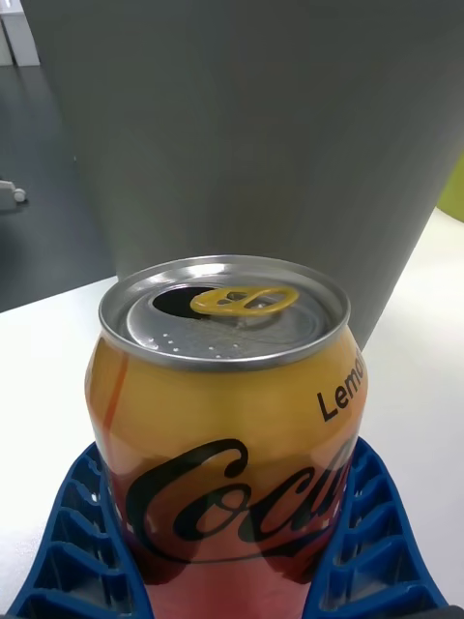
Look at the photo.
camera to pixel (389, 260) distance pls
Answer in inches.
Answer: 6.5
Determine whether pixel (160, 136) is positioned at a distance of less than 3 inches from the camera. Answer yes or no.
Answer: no
Estimate how far from the lens pixel (439, 81) is. Answer in inches.
Answer: 4.2
Give me the direct distance from pixel (123, 218) to pixel (137, 3). Answer in inches.
Answer: 3.0
Tell me whether pixel (123, 218) is closer to the camera than pixel (348, 175). Answer yes or no.
Answer: no
Distance from camera to pixel (20, 465): does it exceed 10 inches? Answer yes or no.
Answer: no
